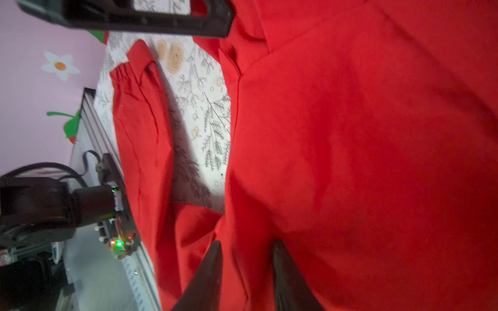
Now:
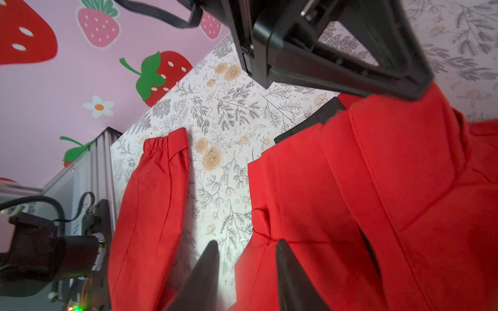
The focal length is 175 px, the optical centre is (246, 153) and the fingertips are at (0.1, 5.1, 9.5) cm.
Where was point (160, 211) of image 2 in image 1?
[151, 141]
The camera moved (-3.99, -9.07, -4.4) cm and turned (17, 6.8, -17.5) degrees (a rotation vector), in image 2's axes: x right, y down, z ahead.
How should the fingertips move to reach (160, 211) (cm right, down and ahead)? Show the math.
In image 1: (151, 141)
Lens distortion: small
With the camera's turn undone = (151, 141) rotated by (-17, -6.8, 17.5) degrees = (123, 160)
Parallax in y = 160 - 211 = -51 px
Pixels from centre = 160 - 153 = 7 px
Depth = (focal length * move down - pixels from centre * move ahead) / parallax = (175 * (-9.07) - 7 * (-4.4)) / (-51) = (-1587.25 - (-30.8)) / (-51) = -1556.45 / (-51) = 30.5 cm
Right of the camera ≈ -15.0 cm
Down from the camera ≈ 9.4 cm
From the fingertips = (right, down, depth) - fingertips = (-15.0, 9.4, 30.5) - (0.1, 5.1, 9.5) = (-15.1, 4.3, 21.0) cm
Would the fingertips close on that exact spot? no
